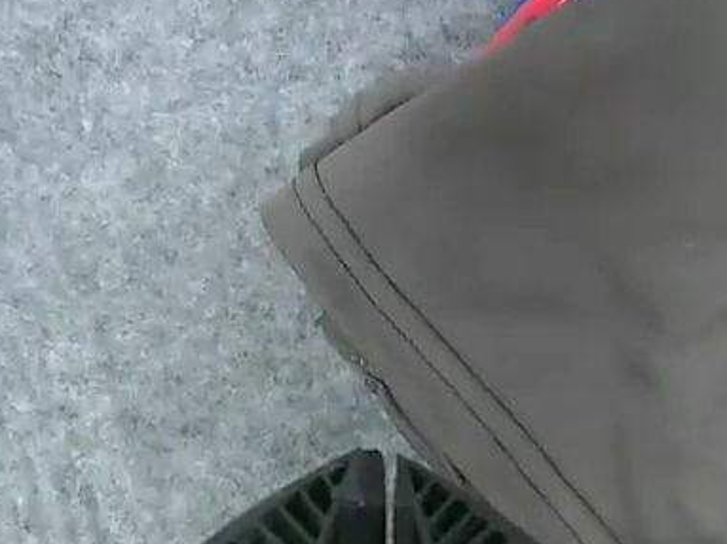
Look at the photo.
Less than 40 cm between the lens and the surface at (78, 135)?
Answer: Yes.
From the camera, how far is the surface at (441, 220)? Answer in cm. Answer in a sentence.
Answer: It's 22.4 cm away.
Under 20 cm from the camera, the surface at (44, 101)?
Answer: No.
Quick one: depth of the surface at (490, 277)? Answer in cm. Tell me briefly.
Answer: 22.4 cm or so.
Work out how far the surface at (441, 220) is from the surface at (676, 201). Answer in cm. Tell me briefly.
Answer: 6.3 cm or so.
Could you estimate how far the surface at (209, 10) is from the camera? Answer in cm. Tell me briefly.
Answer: Depth: 27.8 cm.
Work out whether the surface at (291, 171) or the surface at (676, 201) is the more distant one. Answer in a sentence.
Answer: I think the surface at (291, 171).
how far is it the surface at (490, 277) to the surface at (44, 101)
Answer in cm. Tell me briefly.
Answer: roughly 14.9 cm
